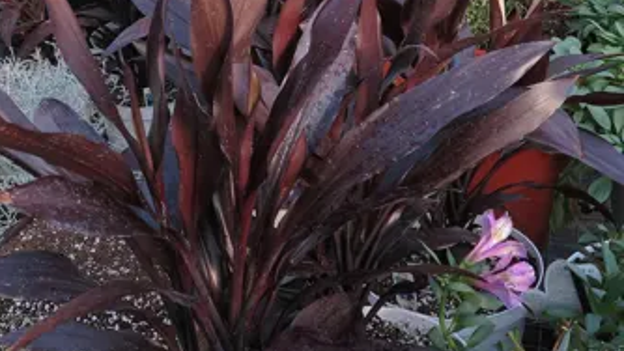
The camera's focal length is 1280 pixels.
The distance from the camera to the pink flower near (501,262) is 109 centimetres.
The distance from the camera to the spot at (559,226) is 159 centimetres.
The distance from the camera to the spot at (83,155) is 85 centimetres.
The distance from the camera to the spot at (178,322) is 97 centimetres.
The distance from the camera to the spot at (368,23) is 105 centimetres.
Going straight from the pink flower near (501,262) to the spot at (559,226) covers 53 centimetres.
